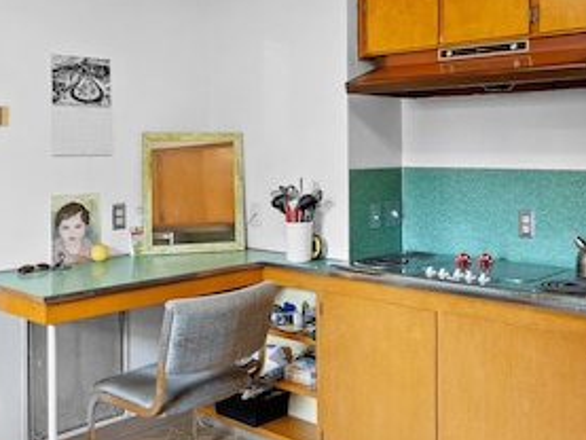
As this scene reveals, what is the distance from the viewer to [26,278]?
315 cm

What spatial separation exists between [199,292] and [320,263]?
0.58m

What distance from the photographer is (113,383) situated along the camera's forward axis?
303 cm

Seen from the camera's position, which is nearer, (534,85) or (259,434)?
(534,85)

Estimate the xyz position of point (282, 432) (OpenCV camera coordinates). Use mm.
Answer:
(-53, 991, 3624)

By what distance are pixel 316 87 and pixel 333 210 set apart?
61cm

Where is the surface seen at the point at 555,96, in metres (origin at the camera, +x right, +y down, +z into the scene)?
(1.14, -0.54, 3.25)

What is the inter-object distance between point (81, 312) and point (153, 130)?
130cm

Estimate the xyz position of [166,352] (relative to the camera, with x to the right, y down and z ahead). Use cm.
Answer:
(-47, 48, 278)

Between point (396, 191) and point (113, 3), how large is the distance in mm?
1706

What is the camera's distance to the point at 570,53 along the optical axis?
2888 mm

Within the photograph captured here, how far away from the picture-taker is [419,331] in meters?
3.01

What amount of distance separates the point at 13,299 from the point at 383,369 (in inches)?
59.7

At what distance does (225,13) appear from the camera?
4.07 meters

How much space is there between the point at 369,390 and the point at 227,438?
101 cm

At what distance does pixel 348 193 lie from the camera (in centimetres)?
355

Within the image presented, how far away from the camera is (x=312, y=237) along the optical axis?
142 inches

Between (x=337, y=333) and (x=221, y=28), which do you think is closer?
(x=337, y=333)

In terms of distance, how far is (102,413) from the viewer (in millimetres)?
3771

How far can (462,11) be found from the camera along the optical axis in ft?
10.6

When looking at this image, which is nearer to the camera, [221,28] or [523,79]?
[523,79]
